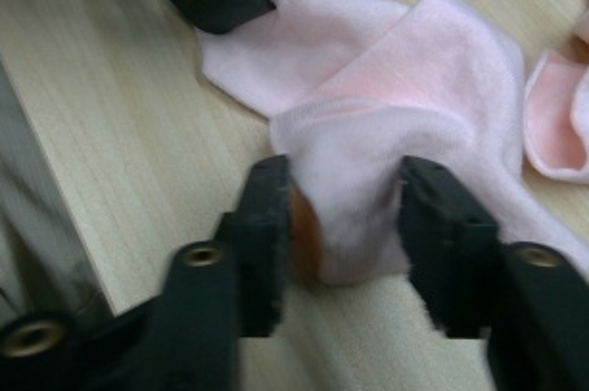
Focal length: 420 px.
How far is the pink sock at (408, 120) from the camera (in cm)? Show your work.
Physical size ≈ 5.7 cm
Opposite edges: (292, 160), (523, 82)
Apparent size = sqrt((523 - 292)^2 + (160 - 82)^2) = 244 px
Distance = focal length * physical size / apparent size = 420 * 5.7 / 244 = 9.8 cm
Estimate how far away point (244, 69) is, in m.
0.13
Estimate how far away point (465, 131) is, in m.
0.10
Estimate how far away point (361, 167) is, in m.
0.09
